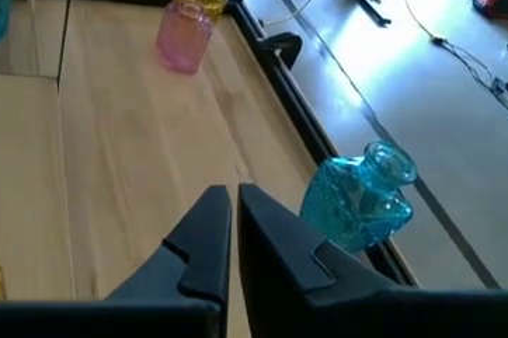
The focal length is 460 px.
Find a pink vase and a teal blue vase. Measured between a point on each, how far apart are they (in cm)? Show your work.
Pink vase: at (185, 28), depth ~ 56.9 cm
Teal blue vase: at (357, 208), depth ~ 38.9 cm
Offset in the image plane ~ 24.1 cm
Depth offset = 56.9 - 38.9 = 18.0 cm
Straight-line distance = sqrt(offset in the image plane**2 + depth offset**2) = sqrt(24.1**2 + 18.0**2) = 30.1 cm
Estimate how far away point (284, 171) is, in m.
0.521
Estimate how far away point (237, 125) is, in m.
0.556
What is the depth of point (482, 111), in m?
2.636
